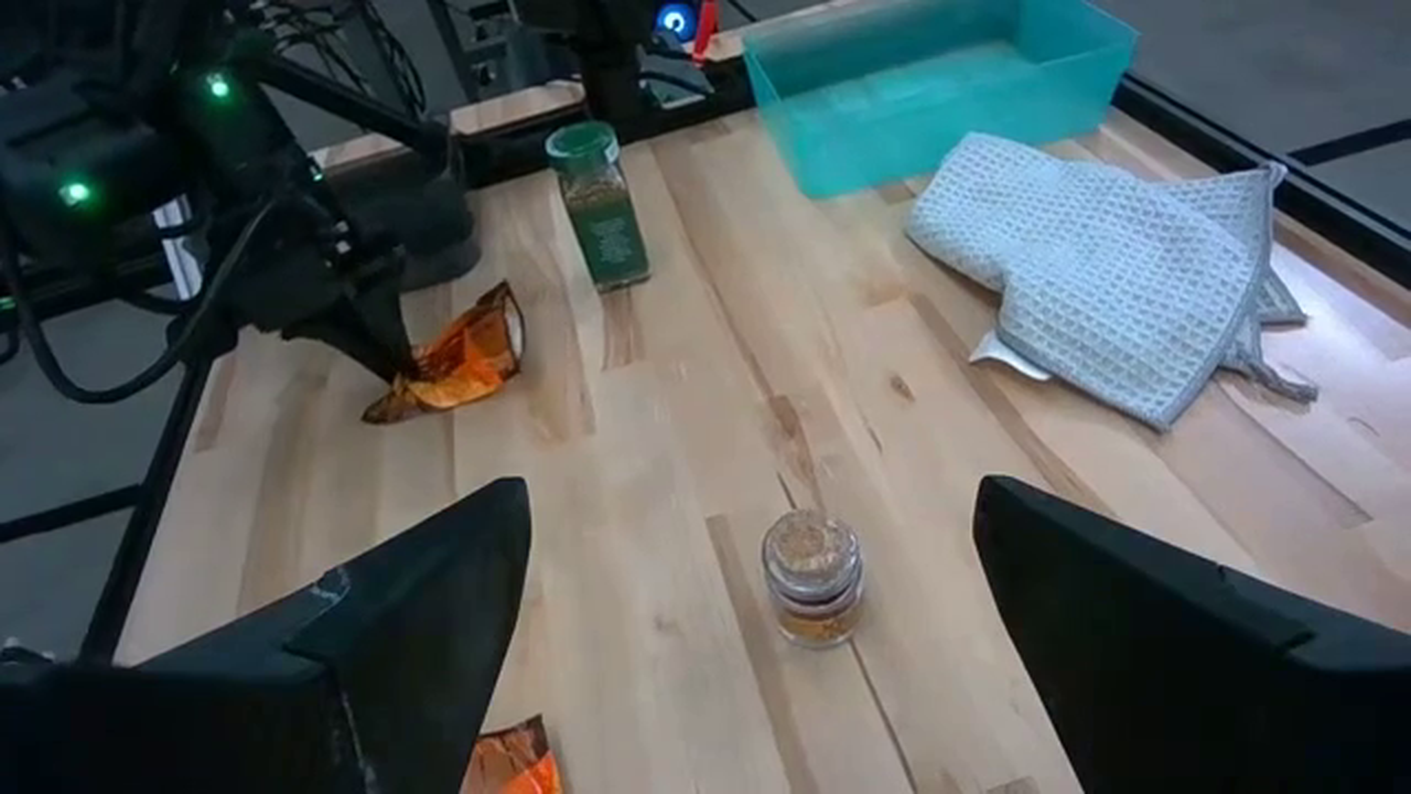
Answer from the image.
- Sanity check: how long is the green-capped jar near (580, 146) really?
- 11.0 centimetres.
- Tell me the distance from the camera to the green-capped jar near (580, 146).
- 44.5 centimetres.
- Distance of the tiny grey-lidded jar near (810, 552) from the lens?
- 28.2 centimetres.
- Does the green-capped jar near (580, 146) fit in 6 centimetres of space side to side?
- Yes.
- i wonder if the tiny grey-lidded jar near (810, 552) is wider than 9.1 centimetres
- No.
